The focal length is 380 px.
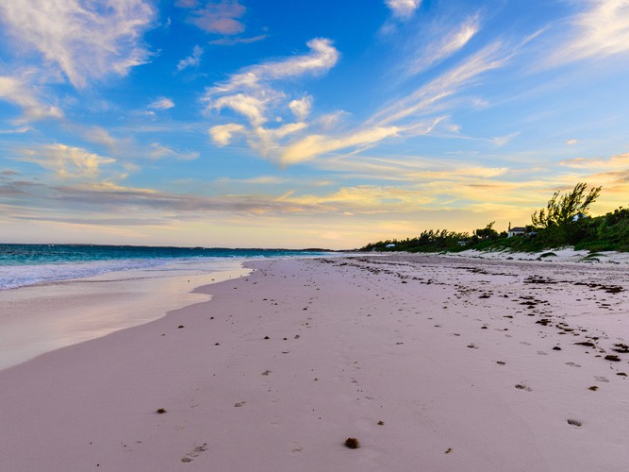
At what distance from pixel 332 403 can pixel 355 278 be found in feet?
55.8

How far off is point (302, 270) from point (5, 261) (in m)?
32.2

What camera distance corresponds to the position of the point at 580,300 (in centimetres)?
1094

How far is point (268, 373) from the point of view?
5.21 meters

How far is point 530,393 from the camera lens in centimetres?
437

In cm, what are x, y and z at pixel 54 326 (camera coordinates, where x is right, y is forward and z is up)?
(-586, 848, -203)

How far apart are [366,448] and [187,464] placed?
147 cm

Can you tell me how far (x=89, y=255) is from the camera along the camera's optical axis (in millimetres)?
68885

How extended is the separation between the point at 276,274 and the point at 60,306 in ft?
51.7

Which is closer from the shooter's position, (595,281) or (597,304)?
(597,304)

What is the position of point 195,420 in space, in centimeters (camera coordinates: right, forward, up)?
(-119, 378, -184)

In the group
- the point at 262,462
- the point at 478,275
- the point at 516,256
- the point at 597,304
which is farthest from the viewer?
the point at 516,256

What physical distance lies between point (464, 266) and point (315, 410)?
98.9 feet

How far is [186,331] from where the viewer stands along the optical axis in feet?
26.0

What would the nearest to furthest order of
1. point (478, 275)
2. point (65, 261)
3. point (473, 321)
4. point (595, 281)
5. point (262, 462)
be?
point (262, 462), point (473, 321), point (595, 281), point (478, 275), point (65, 261)

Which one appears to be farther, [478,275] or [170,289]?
[478,275]

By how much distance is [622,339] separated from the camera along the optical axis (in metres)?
6.64

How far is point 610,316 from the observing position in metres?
8.54

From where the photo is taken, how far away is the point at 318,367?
5.41 metres

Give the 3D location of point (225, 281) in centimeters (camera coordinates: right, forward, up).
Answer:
(-477, 2035, -246)

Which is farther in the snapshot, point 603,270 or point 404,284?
point 603,270

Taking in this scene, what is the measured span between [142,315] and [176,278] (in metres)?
12.9

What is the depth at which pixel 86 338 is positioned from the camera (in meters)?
7.34
